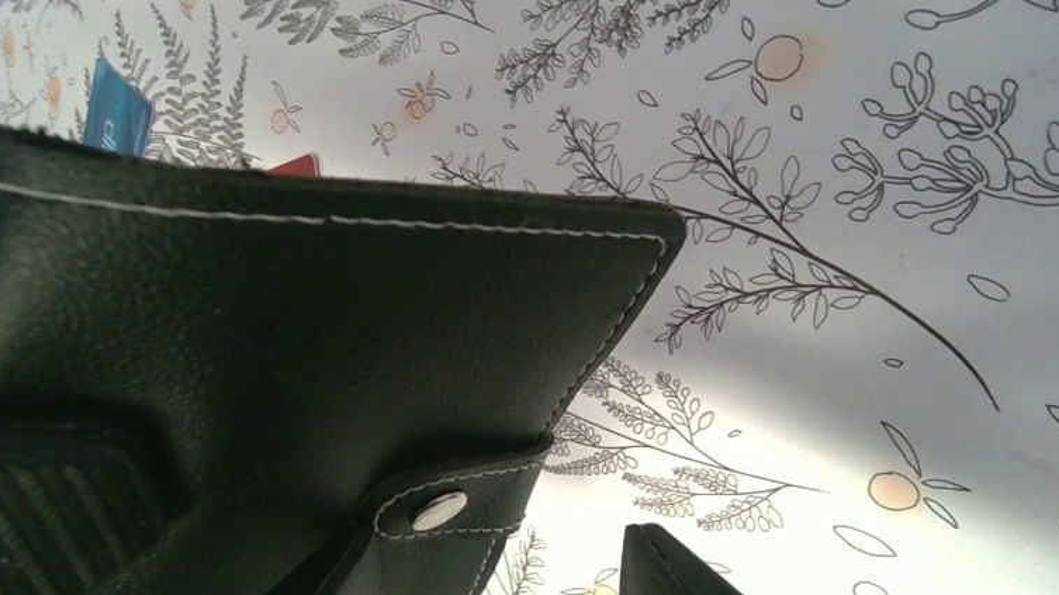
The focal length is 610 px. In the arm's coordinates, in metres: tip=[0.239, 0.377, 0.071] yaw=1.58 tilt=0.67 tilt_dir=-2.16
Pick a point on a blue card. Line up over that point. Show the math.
Blue card: at (118, 123)
Spot straight below the gripper: (653, 462)
Gap right in the picture ≈ -0.243 m
Gap up in the picture ≈ 0.120 m
Picture right, in the arm's axes = (cos(yaw), sin(yaw)) = (cos(1.58), sin(1.58)) = (-0.009, 1.000)
Picture up, in the arm's axes = (-sin(yaw), cos(yaw)) = (-1.000, -0.009)
Move = gap right × picture right + gap up × picture up = -0.243 × (-0.009, 1.000) + 0.120 × (-1.000, -0.009) = (-0.118, -0.244) m
New position = tip + move = (0.239, 0.377) + (-0.118, -0.244) = (0.121, 0.133) m
Length of the move = √((-0.118)² + (-0.244)²) = 0.271 m
Lined up to begin with (within 0.02 m)? 0.271 ≥ 0.02, so no
